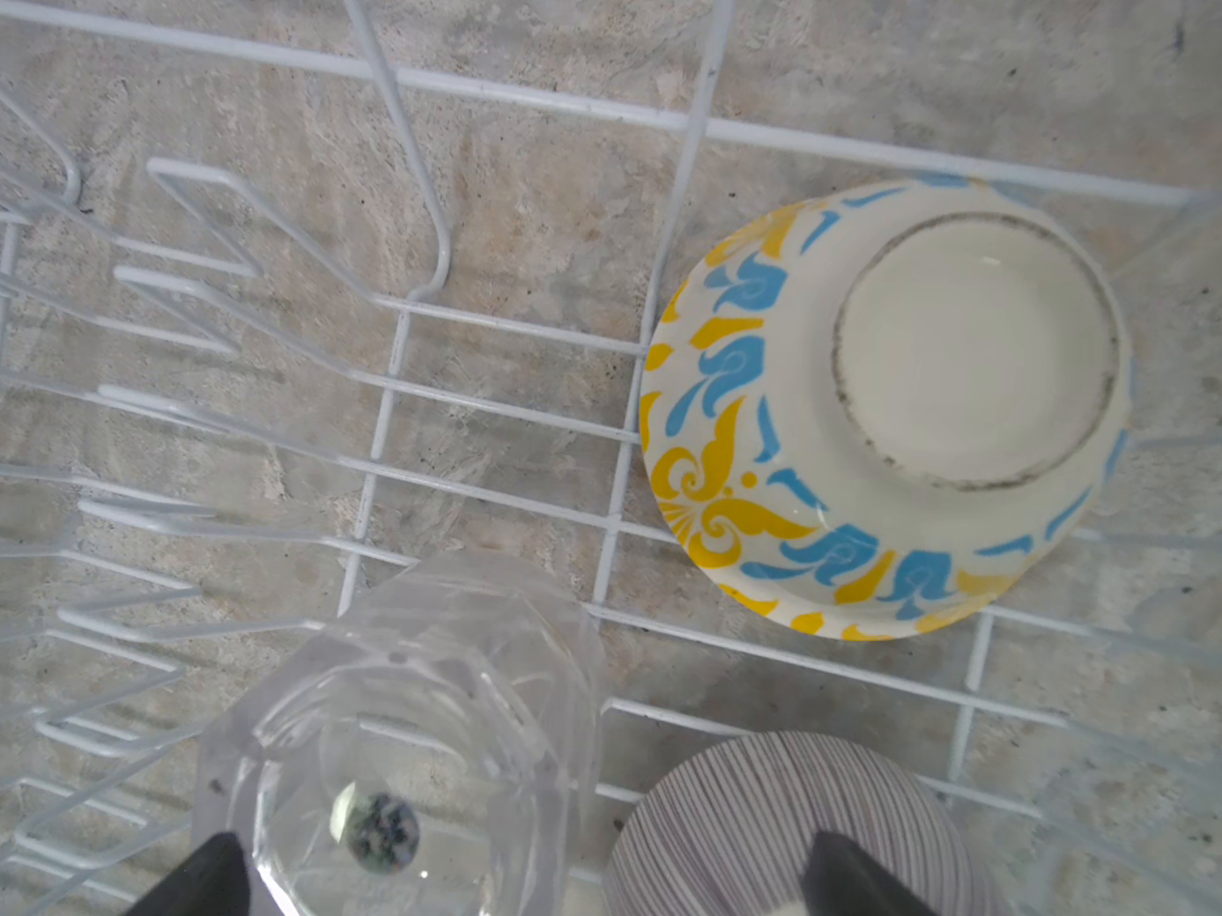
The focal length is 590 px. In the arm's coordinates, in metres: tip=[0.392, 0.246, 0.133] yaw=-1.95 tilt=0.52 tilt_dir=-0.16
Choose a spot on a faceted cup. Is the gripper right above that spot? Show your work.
Faceted cup: at (395, 804)
Going straight down, the gripper lands at: (524, 849)
Gap right in the image ~ -0.022 m
Gap up in the image ~ 0.007 m
Image right, in the arm's axes = (cos(yaw), sin(yaw)) = (cos(-1.95), sin(-1.95)) = (-0.370, -0.929)
Image up, in the arm's axes = (-sin(yaw), cos(yaw)) = (0.929, -0.370)
Move = gap right * image right + gap up * image up = -0.022 * (-0.370, -0.929) + 0.007 * (0.929, -0.370) = (0.015, 0.018) m
New position = tip + move = (0.392, 0.246) + (0.015, 0.018) = (0.407, 0.264) m
Length of the move = sqrt(0.015**2 + 0.018**2) = 0.023 m
Lined up (within 0.02 m)? 0.023 >= 0.02, so no
